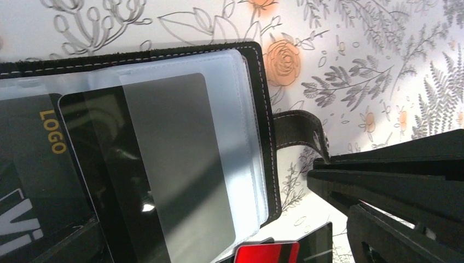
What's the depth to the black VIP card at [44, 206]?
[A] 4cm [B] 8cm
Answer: [B]
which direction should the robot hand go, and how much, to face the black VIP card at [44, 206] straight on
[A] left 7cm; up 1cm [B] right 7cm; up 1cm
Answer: [A]
